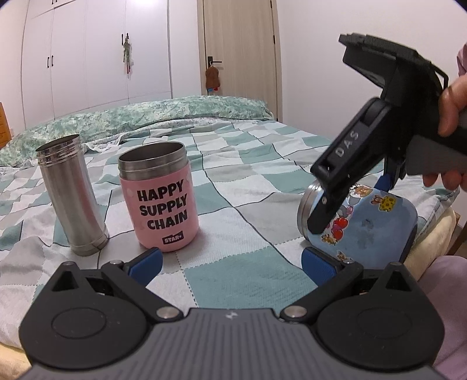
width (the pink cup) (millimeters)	78
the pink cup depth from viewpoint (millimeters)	211
